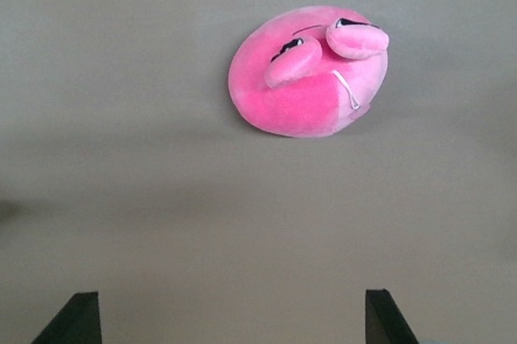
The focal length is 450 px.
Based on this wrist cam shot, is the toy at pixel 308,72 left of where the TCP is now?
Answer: no
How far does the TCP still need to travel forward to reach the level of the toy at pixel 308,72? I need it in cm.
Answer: 29.6 cm
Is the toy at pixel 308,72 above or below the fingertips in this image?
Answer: above
